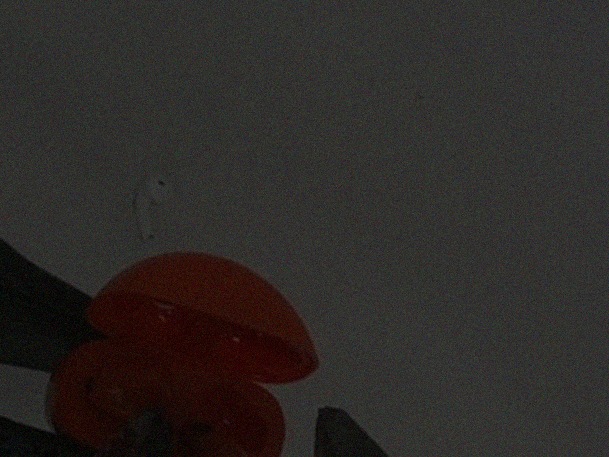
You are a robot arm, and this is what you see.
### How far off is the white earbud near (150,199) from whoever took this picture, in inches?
14.9 inches.

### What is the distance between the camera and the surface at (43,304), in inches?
5.9 inches.

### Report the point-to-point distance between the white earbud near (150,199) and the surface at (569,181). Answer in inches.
9.0 inches.

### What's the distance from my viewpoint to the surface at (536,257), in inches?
16.9 inches.

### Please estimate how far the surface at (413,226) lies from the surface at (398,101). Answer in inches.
2.7 inches.

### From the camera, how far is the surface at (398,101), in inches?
17.2 inches.

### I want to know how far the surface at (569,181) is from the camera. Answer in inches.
17.7 inches.

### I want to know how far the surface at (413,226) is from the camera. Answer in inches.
16.4 inches.

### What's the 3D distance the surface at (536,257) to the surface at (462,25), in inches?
5.3 inches.

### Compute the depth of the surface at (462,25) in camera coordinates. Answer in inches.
18.2 inches.

